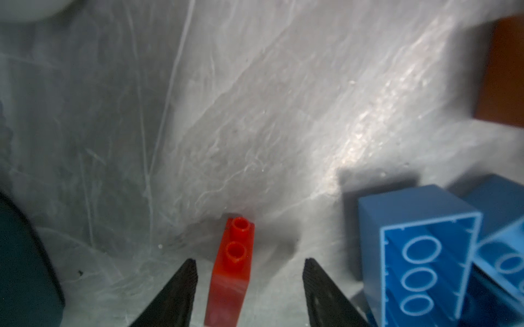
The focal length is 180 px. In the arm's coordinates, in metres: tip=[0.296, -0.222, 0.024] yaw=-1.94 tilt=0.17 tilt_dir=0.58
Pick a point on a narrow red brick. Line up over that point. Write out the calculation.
Narrow red brick: at (232, 255)
Going straight down, the gripper lands at: (251, 270)
Gap right in the image ~ -0.008 m
Gap up in the image ~ 0.014 m
Image right, in the arm's axes = (cos(yaw), sin(yaw)) = (cos(-1.94), sin(-1.94)) = (-0.361, -0.933)
Image up, in the arm's axes = (-sin(yaw), cos(yaw)) = (0.933, -0.361)
Move = gap right * image right + gap up * image up = -0.008 * (-0.361, -0.933) + 0.014 * (0.933, -0.361) = (0.016, 0.002) m
New position = tip + move = (0.296, -0.222) + (0.016, 0.002) = (0.312, -0.220) m
Distance to move = sqrt(0.016**2 + 0.002**2) = 0.016 m
Lined up already (within 0.02 m)? 0.016 < 0.02, so yes
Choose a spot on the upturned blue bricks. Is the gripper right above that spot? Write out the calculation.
Upturned blue bricks: at (419, 255)
Going straight down, the gripper lands at: (251, 270)
Gap right in the image ~ 0.071 m
Gap up in the image ~ 0.022 m
Image right, in the arm's axes = (cos(yaw), sin(yaw)) = (cos(-1.94), sin(-1.94)) = (-0.361, -0.933)
Image up, in the arm's axes = (-sin(yaw), cos(yaw)) = (0.933, -0.361)
Move = gap right * image right + gap up * image up = 0.071 * (-0.361, -0.933) + 0.022 * (0.933, -0.361) = (-0.005, -0.074) m
New position = tip + move = (0.296, -0.222) + (-0.005, -0.074) = (0.291, -0.296) m
Distance to move = sqrt((-0.005)**2 + (-0.074)**2) = 0.074 m
Lined up (within 0.02 m)? 0.074 >= 0.02, so no
